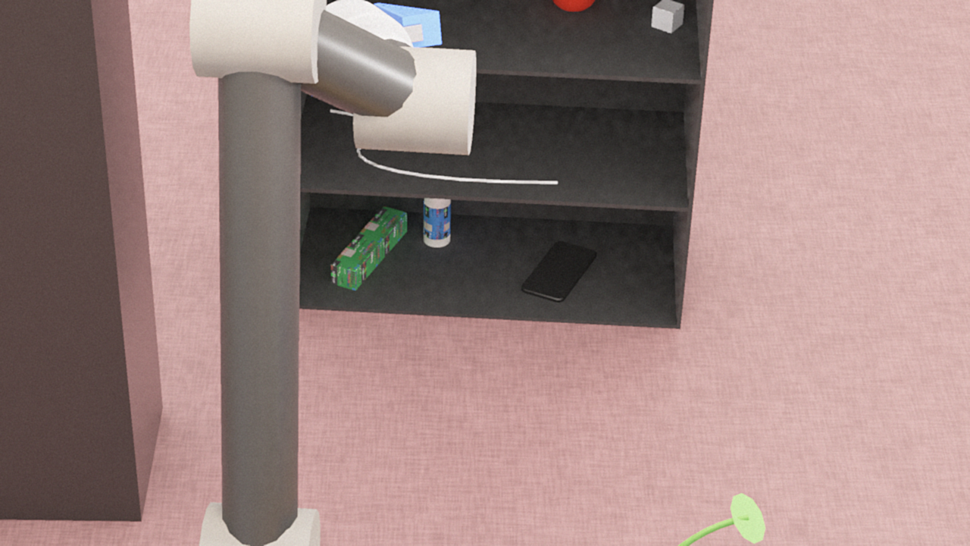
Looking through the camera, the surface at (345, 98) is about 1.42 meters away.
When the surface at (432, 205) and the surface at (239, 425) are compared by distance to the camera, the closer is the surface at (239, 425).
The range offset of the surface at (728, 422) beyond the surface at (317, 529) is 1.62 meters.
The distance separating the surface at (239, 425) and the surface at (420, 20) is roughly 0.37 meters.
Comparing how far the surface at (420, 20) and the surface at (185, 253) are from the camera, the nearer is the surface at (420, 20).
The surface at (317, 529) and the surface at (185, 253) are 2.00 meters apart.
